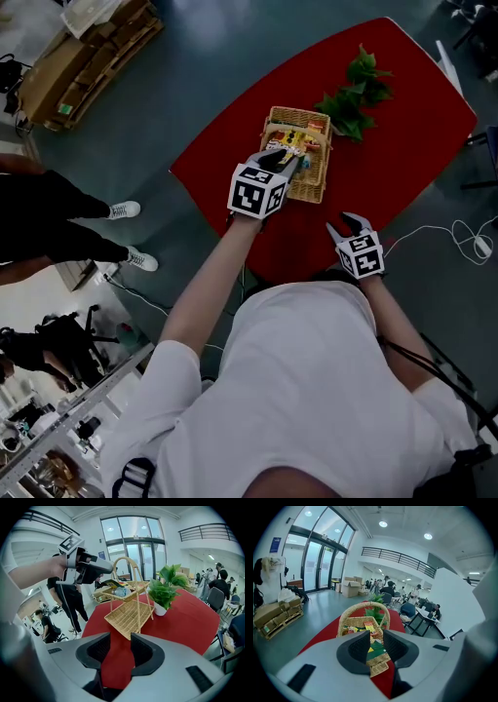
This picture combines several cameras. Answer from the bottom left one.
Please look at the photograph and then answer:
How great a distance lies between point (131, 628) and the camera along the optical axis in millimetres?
297

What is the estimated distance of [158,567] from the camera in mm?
2838

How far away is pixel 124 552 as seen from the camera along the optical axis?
2.408 m

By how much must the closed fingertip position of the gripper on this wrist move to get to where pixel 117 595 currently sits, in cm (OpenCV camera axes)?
(-1.0, -8.9, 12.7)

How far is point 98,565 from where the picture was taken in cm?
14.5

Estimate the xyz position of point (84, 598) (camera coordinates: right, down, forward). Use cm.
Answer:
(-200.1, -31.6, 286.2)

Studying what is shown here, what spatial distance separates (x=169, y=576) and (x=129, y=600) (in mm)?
262

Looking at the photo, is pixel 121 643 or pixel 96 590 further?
pixel 96 590

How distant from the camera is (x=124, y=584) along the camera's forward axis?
0.936ft

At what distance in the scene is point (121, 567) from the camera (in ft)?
9.305

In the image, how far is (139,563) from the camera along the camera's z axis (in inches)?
108.61

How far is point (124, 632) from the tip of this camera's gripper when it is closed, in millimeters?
183

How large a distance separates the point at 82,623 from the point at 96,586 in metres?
1.894

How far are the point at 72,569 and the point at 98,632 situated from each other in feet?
1.151

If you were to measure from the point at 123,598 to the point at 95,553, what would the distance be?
3410 mm

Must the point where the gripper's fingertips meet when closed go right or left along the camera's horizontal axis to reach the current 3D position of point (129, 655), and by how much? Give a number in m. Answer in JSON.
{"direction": "right", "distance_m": 0.044}

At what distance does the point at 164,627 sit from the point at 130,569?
337.7cm

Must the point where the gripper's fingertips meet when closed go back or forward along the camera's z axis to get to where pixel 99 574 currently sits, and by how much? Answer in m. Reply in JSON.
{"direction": "forward", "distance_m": 0.081}

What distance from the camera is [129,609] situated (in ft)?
1.392

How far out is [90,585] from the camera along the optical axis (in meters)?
2.906

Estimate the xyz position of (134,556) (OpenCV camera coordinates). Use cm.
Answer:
(72.8, -257.7, 255.4)

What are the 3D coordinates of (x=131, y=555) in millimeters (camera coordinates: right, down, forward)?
(537, -2591, 2530)

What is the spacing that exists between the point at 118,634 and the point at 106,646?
22.8 centimetres

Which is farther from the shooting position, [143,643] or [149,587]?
[149,587]

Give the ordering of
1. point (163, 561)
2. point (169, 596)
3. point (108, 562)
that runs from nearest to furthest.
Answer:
point (108, 562) → point (169, 596) → point (163, 561)

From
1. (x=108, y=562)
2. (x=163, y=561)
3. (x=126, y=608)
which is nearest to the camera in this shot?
(x=108, y=562)

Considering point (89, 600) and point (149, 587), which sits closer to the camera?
point (149, 587)
